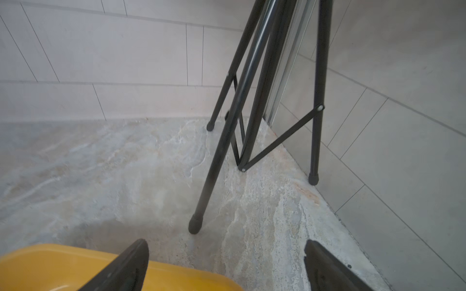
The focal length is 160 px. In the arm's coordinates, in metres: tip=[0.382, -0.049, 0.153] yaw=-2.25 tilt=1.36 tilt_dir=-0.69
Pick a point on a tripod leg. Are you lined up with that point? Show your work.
Tripod leg: pixel (201, 201)
Going straight down, the gripper lands: below the image
Gap right in the image ≈ -0.027 m
Gap up in the image ≈ 0.086 m
Image right, in the arm's axes = (cos(yaw), sin(yaw)) = (cos(-2.25), sin(-2.25)) = (-0.628, -0.778)
Image up, in the arm's axes = (-sin(yaw), cos(yaw)) = (0.778, -0.628)
Move = gap right · image right + gap up · image up = -0.027 · (-0.628, -0.778) + 0.086 · (0.778, -0.628) = (0.084, -0.033) m
Target = tip + move = (0.382, -0.049) + (0.084, -0.033) = (0.466, -0.082) m
Length of the move = √(0.084² + (-0.033)²) = 0.090 m
Lined up (within 0.02 m)? 0.090 ≥ 0.02, so no
